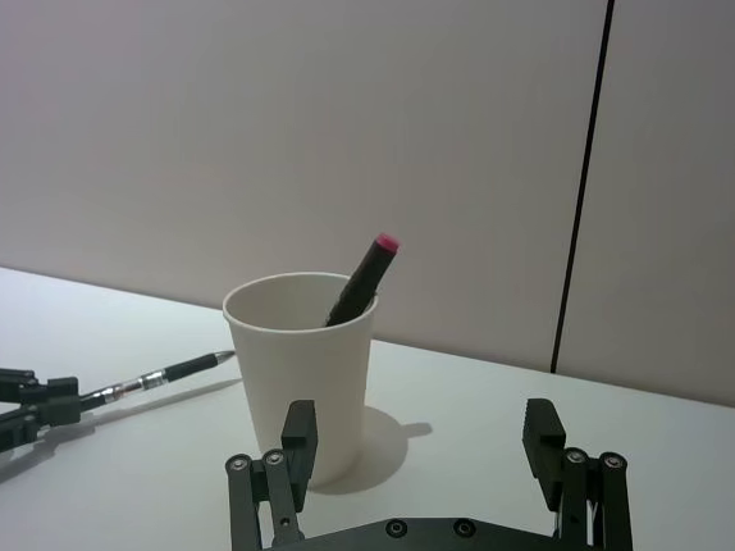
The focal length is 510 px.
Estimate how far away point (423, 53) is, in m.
0.377
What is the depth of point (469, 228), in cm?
41.8
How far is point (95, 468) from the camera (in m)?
0.318
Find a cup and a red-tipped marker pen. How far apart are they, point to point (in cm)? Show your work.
Cup: at (293, 358), depth ≈ 25.6 cm
Red-tipped marker pen: at (359, 291), depth ≈ 28.9 cm
Gap in the image plane ≈ 4.7 cm
Depth gap = 28.9 − 25.6 = 3.3 cm
Straight-line distance = √(gap in the image plane² + depth gap²) = √(4.7² + 3.3²) = 5.7 cm
